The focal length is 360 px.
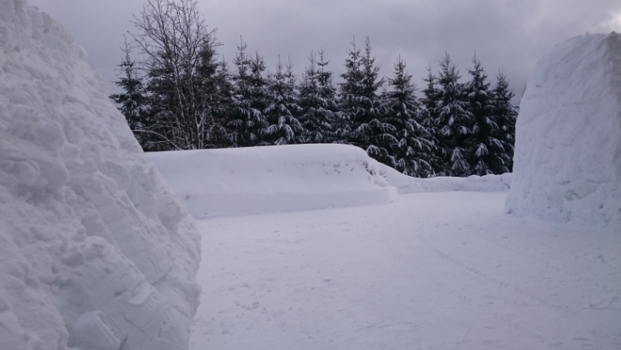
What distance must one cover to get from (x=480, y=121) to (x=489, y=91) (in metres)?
2.05

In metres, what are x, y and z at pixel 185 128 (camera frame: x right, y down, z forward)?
(-4.57, -1.68, 13.22)

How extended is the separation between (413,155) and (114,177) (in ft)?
64.9

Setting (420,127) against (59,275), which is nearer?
(59,275)

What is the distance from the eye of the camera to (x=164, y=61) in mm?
13286

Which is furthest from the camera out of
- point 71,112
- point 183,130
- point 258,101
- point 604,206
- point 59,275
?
point 258,101

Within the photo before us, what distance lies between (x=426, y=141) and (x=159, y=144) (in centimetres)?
1425

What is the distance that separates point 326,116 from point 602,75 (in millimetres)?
15630

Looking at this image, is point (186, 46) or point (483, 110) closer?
point (186, 46)

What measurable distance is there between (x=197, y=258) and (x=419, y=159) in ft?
62.7

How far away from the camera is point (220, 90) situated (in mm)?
16338

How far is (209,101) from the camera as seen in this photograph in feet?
51.7

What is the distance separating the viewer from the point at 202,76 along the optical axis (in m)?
16.2

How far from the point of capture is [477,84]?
2155 centimetres

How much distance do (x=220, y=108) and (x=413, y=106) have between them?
1098 cm

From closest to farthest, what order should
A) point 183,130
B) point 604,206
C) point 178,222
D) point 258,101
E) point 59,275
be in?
point 59,275 < point 178,222 < point 604,206 < point 183,130 < point 258,101

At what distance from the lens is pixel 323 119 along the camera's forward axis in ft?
69.0

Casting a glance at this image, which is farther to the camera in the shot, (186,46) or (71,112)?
(186,46)

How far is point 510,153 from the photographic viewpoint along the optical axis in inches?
850

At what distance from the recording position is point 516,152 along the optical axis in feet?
23.3

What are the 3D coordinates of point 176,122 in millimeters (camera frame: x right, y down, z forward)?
(-4819, -1901, 13049)

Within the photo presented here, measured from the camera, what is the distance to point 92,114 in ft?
8.61

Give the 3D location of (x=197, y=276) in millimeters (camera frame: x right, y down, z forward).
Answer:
(-1297, 1161, 4140)
